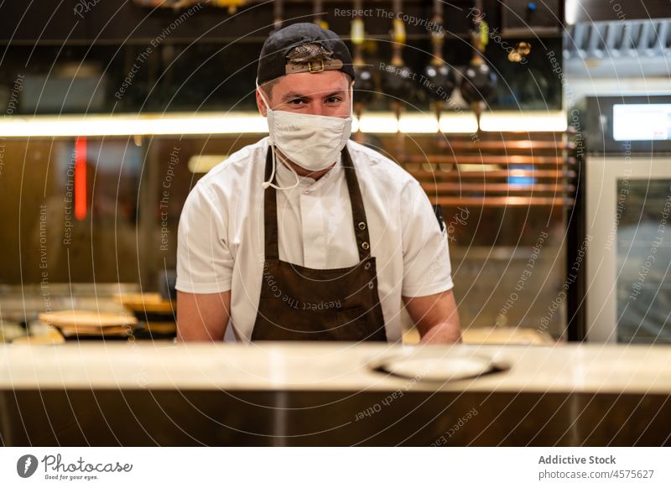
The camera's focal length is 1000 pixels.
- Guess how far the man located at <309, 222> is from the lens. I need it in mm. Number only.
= 2105
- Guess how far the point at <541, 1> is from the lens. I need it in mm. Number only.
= 2231
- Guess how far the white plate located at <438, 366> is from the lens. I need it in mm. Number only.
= 1826
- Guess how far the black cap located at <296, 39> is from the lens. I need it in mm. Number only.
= 2048
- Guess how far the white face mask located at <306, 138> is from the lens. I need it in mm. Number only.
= 2050
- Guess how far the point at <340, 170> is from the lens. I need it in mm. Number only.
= 2127
